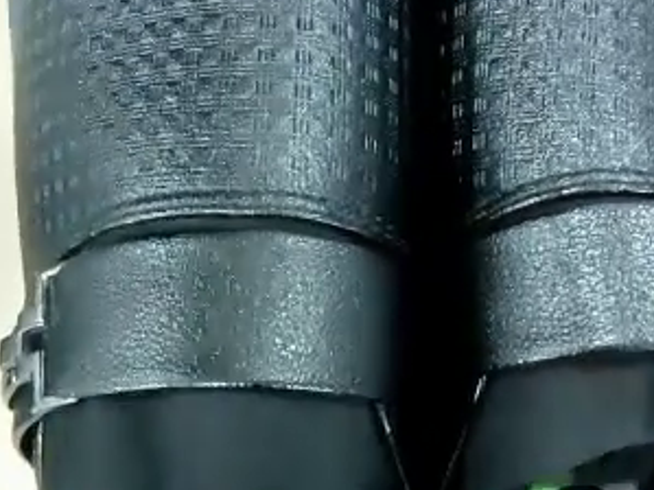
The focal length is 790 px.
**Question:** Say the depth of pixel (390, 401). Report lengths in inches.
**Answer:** 4.1

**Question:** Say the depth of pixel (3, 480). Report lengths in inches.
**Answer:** 11.5

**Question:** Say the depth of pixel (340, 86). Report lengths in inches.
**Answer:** 4.2

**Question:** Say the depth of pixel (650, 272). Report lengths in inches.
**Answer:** 3.8

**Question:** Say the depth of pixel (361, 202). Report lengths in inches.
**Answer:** 4.1

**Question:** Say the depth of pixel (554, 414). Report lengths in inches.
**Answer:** 3.8

